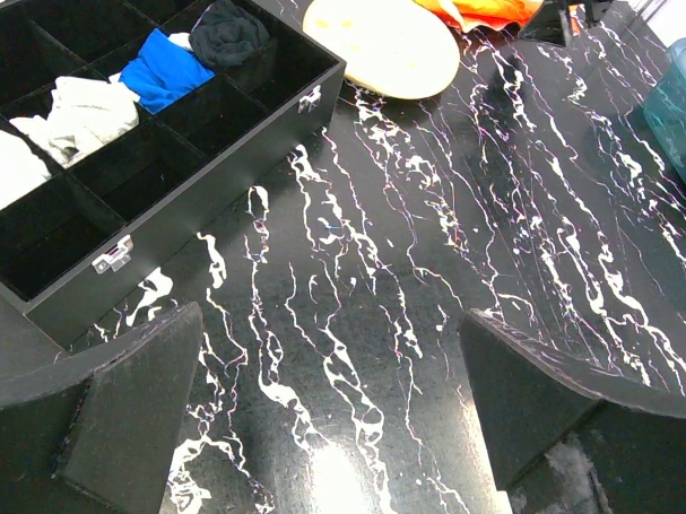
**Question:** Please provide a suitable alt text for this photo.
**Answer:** A gripper's two open jaws hover above a marble-patterned surface, beside a compartmented box holding several pieces of cloth.

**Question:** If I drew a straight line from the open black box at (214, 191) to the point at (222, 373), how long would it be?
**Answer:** ~15.0 centimetres

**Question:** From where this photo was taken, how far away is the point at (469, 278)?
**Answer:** ~44.2 centimetres

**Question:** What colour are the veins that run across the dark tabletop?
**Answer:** The veins running across the tabletop are white.

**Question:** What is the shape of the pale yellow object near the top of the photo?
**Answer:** The pale yellow object has a rounded, roughly oval outline.

